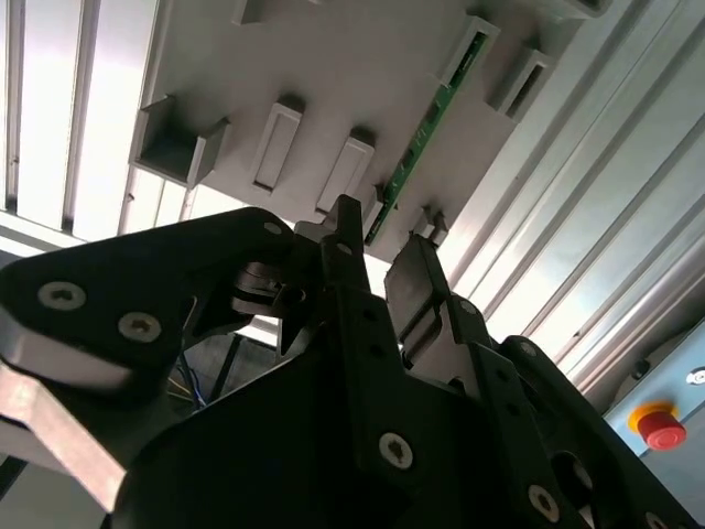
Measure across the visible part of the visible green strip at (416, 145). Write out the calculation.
Actual span ≈ 12.9 cm
Edge pixels: (367, 235), (479, 33)
Apparent span = sqrt((479 - 367)^2 + (235 - 33)^2) = 231 px
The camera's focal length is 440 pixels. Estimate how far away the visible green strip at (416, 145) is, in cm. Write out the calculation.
Distance = focal length * actual span / apparent span = 440 * 12.9 / 231 = 24.6 cm
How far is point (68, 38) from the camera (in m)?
0.254
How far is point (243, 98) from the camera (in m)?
0.260
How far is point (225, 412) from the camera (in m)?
0.067
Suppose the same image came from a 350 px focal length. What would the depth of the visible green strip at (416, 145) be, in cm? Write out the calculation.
Distance = focal length * actual span / apparent span = 350 * 12.9 / 231 = 19.5 cm
